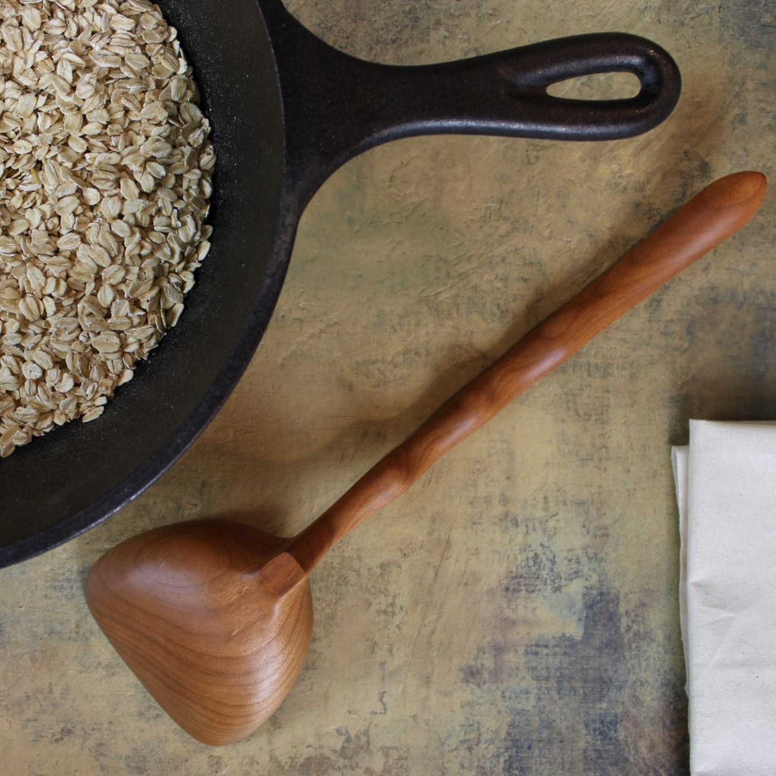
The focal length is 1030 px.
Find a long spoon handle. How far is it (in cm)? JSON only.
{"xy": [530, 364], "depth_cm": 36.0}
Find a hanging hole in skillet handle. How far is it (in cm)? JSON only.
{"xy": [596, 87], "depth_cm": 37.6}
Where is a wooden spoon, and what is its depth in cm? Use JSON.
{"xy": [259, 583], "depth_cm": 34.6}
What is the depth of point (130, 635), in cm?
36.0
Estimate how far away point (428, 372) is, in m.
0.379
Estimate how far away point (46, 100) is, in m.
0.323
